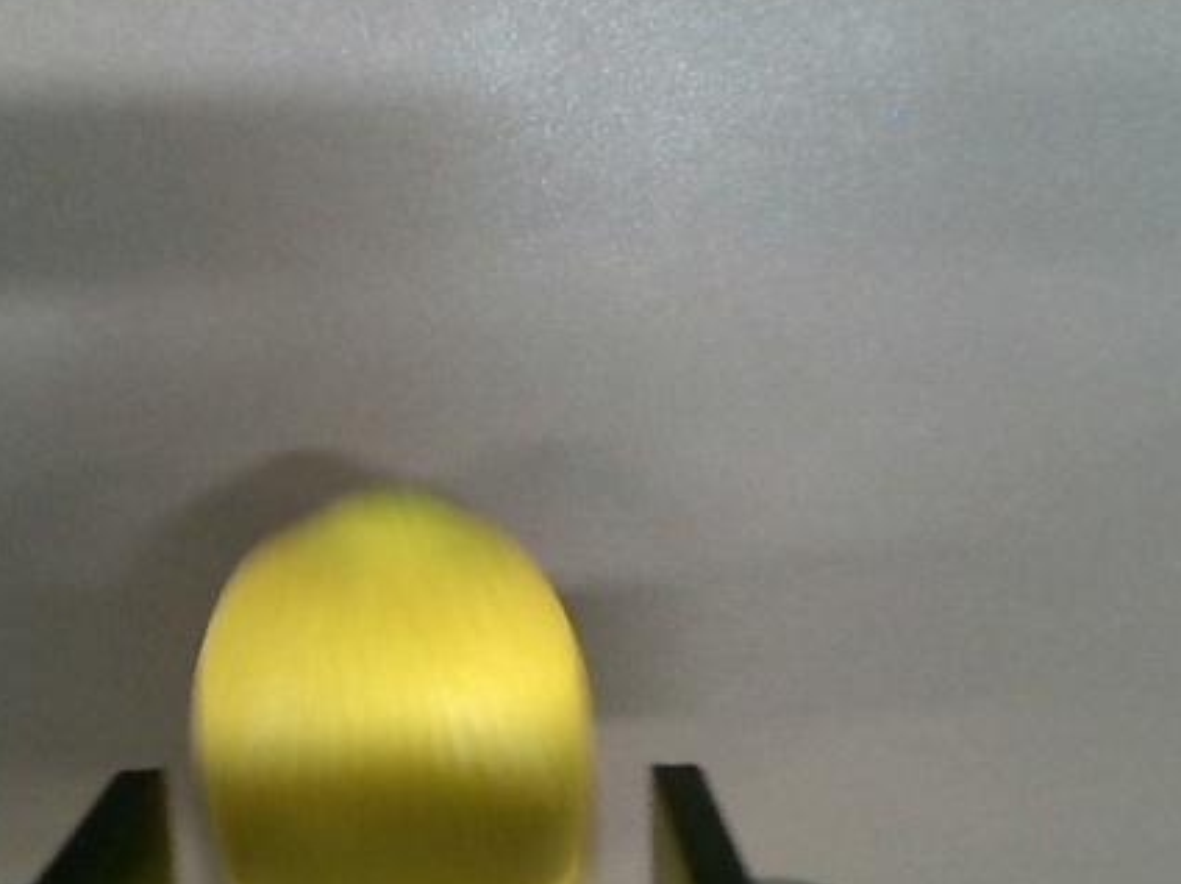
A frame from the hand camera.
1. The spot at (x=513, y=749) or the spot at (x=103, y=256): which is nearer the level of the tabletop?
It's the spot at (x=103, y=256).
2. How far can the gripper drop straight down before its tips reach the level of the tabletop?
I'd estimate 3.7 centimetres.
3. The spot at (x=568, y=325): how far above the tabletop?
Its height is 0.0 centimetres.
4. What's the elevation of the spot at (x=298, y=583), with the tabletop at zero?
Its height is 2.3 centimetres.
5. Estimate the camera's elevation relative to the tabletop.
It's 17.9 centimetres up.
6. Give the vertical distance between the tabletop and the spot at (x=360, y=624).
Its height is 3.2 centimetres.
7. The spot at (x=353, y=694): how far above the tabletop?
It's 3.8 centimetres up.
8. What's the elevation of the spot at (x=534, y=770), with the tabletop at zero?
It's 3.9 centimetres up.
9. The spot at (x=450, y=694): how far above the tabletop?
It's 3.8 centimetres up.
